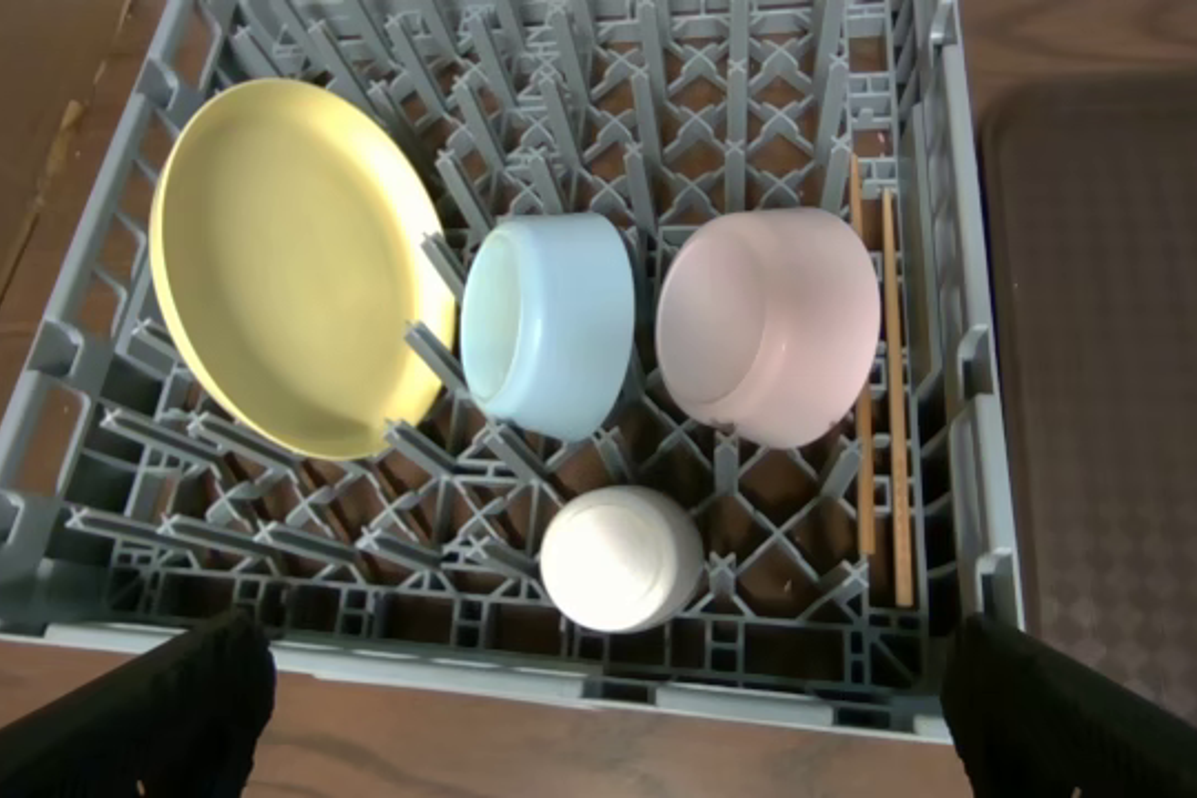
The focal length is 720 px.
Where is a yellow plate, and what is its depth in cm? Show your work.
Location: (293, 264)
Endpoints: (261, 80), (339, 460)
Size in the image = √((339 - 261)² + (460 - 80)²) = 388 px
Real size ≈ 17.8 cm
Distance = focal length · real size / size in the image = 720 · 17.8 / 388 = 33.0 cm
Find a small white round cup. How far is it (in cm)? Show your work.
Location: (621, 561)
Endpoints: (620, 486), (620, 632)
Size in the image = 632 - 486 = 146 px
Real size ≈ 5.9 cm
Distance = focal length · real size / size in the image = 720 · 5.9 / 146 = 29.1 cm
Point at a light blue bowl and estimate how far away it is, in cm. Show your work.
Location: (546, 322)
Endpoints: (547, 216), (547, 437)
Size in the image = 437 - 216 = 221 px
Real size ≈ 10.5 cm
Distance = focal length · real size / size in the image = 720 · 10.5 / 221 = 34.2 cm
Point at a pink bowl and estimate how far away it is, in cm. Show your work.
Location: (772, 322)
Endpoints: (769, 211), (769, 446)
Size in the image = 446 - 211 = 235 px
Real size ≈ 10.5 cm
Distance = focal length · real size / size in the image = 720 · 10.5 / 235 = 32.2 cm
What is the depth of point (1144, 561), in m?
0.35
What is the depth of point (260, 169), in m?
0.34
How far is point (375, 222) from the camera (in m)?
0.40
